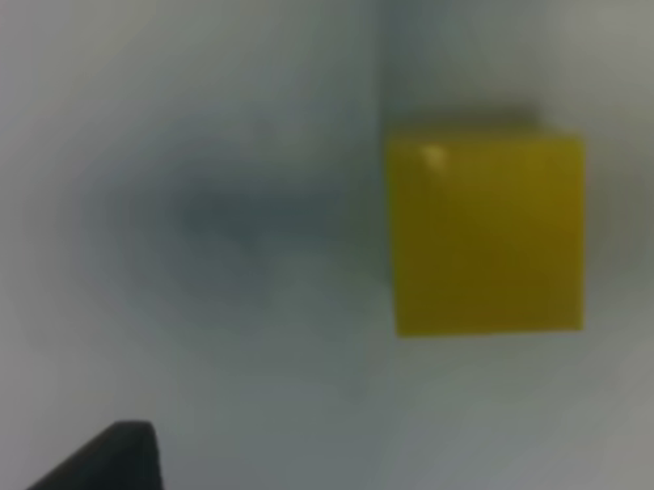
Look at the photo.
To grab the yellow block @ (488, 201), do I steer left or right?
Right, judging by the image.
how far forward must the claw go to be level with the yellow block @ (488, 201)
Roughly 0.057 metres.
